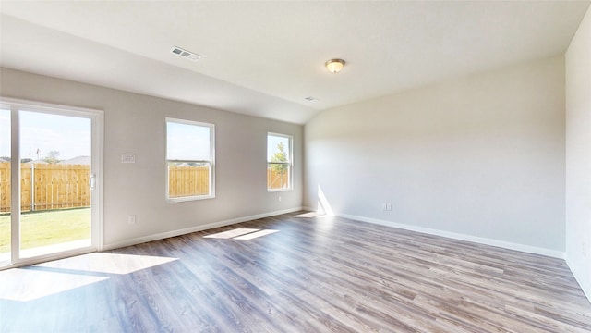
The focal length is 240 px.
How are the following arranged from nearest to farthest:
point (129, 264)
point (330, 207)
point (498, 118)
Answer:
point (129, 264), point (498, 118), point (330, 207)

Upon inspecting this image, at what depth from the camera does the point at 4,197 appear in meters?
2.83

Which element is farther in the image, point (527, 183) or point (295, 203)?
point (295, 203)

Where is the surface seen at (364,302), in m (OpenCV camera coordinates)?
(0.62, 1.23, 2.14)

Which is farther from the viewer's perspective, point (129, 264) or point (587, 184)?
point (129, 264)

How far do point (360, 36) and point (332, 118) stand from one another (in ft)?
10.6

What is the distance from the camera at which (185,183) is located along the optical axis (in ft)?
14.6

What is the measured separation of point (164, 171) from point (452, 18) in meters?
4.49

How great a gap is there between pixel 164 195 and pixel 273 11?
3399mm

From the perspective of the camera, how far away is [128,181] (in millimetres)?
3705

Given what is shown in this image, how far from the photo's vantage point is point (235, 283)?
251cm

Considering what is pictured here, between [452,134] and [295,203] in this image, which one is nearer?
[452,134]

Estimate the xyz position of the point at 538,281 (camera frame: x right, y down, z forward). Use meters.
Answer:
(2.58, 1.22, 2.51)

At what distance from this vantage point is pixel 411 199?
14.9ft

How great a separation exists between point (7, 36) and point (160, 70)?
140 cm

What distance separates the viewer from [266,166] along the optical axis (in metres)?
5.72

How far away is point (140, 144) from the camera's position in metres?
3.84

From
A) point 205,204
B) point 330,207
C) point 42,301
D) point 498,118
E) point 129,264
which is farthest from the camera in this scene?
point 330,207

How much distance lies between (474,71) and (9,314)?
6031 mm

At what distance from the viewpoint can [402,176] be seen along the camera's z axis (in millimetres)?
4652

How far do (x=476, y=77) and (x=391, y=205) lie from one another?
260 centimetres

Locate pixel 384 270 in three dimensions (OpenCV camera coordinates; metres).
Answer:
(1.05, 1.23, 2.80)

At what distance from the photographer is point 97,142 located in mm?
3436
